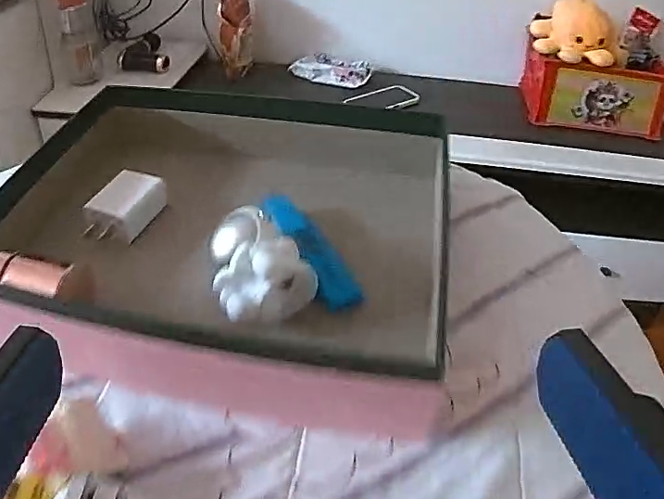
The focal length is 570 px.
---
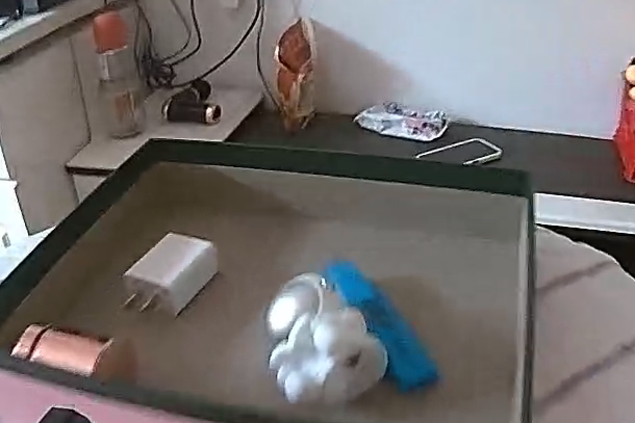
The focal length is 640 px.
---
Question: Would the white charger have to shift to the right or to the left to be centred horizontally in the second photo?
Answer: right

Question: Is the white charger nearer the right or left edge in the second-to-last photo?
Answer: left

